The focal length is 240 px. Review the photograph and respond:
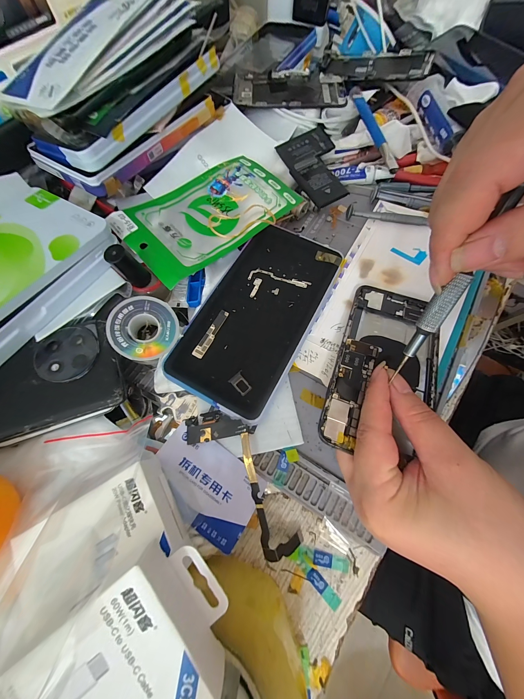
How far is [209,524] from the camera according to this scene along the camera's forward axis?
169 millimetres

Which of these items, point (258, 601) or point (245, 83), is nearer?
point (258, 601)

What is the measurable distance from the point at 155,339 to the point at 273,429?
124mm

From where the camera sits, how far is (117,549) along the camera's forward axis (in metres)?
0.140

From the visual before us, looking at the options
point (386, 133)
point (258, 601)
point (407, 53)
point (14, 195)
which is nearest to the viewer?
point (258, 601)

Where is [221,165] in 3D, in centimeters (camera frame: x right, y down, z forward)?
(-4.6, -21.0, 27.6)

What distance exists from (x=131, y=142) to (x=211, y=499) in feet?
1.031

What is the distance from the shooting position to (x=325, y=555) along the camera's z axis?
0.587 ft

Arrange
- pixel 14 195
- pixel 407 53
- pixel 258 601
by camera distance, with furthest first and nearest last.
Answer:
pixel 407 53
pixel 14 195
pixel 258 601

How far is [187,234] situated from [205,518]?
247mm

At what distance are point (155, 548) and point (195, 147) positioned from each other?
36.0 centimetres

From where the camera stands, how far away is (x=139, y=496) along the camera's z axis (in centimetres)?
14.9

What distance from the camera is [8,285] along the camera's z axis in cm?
17.1

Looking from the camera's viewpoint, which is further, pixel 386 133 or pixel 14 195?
pixel 386 133

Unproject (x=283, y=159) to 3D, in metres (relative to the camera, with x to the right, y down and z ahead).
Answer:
(0.026, -0.229, 0.292)

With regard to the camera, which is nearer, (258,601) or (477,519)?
(477,519)

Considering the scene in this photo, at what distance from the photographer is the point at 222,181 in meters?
0.265

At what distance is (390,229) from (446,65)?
0.945 feet

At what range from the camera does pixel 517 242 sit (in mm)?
104

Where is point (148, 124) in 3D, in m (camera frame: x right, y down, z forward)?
(-0.107, -0.212, 0.228)

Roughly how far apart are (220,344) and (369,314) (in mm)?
141

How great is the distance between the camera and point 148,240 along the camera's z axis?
8.90 inches

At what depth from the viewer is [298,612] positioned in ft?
0.552
